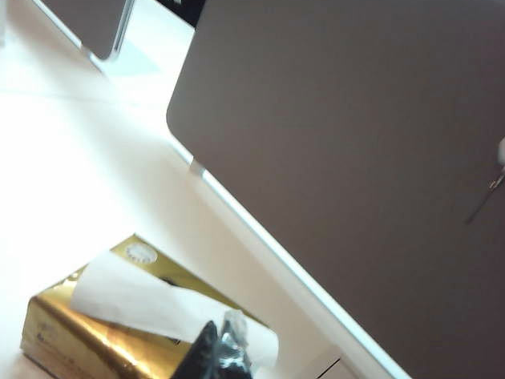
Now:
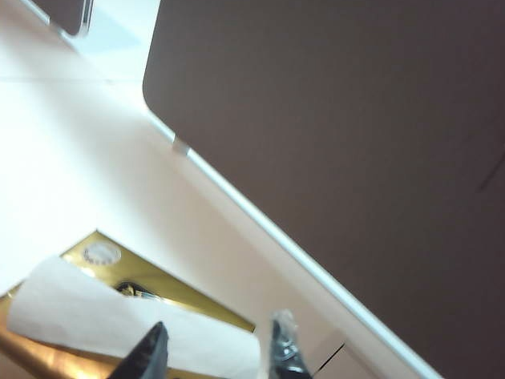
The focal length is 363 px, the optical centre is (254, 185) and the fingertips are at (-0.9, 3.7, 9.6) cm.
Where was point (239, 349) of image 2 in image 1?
[261, 339]
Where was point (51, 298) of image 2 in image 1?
[110, 283]
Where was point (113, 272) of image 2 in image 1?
[152, 269]
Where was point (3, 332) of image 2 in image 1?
[65, 310]
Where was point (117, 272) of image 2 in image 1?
[155, 269]
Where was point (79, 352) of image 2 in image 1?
[129, 329]
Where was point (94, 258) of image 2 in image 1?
[136, 256]
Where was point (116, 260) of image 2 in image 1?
[153, 260]
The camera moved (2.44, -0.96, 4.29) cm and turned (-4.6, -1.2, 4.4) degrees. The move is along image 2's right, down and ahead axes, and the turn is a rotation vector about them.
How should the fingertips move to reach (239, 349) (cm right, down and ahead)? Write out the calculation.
Same point in image 1: (261, 339)
Lens distortion: small
Corrected for the turn = (261, 339) rotated by (4.6, 1.2, -4.4) degrees = (279, 305)
Shift in y = 305 - 349 = -44 px
Pixels from centre = 305 - 185 = 120 px
Depth = (focal length × move down - pixels from centre × move ahead) / shift = (363 × (-0.96) - 120 × 4.29) / (-44) = (-348.48 - 514.8) / (-44) = -863.28 / (-44) = 19.6 cm
Right of the camera = (x - centre x) × depth / focal length = (239 - 254) × 19.6 / 363 = -0.8 cm
Down from the camera = (y - centre y) × depth / focal length = (349 - 185) × 19.6 / 363 = 8.9 cm
Offset = (right, down, depth) - fingertips = (-0.8, 8.9, 19.6) - (-0.9, 3.7, 9.6) = (0.1, 5.2, 10.0) cm
Would the fingertips close on that exact spot? no
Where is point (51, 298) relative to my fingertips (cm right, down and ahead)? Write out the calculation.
Same point in image 1: (110, 283)
Lens distortion: small
Corrected for the turn = (110, 283) rotated by (4.6, 1.2, -4.4) degrees = (128, 262)
Shift in x = 128 - 51 = 77 px
Pixels from centre = 128 - 254 = -126 px
Depth = (focal length × move right - pixels from centre × move ahead) / shift = (363 × 2.44 - (-126) × 4.29) / 77 = (885.72 - (-540.54)) / 77 = 1426.26 / 77 = 18.5 cm
Right of the camera = (x - centre x) × depth / focal length = (51 - 254) × 18.5 / 363 = -10.3 cm
Down from the camera = (y - centre y) × depth / focal length = (298 - 185) × 18.5 / 363 = 5.8 cm
Offset = (right, down, depth) - fingertips = (-10.3, 5.8, 18.5) - (-0.9, 3.7, 9.6) = (-9.4, 2.1, 8.9) cm
Would the fingertips close on that exact spot? no
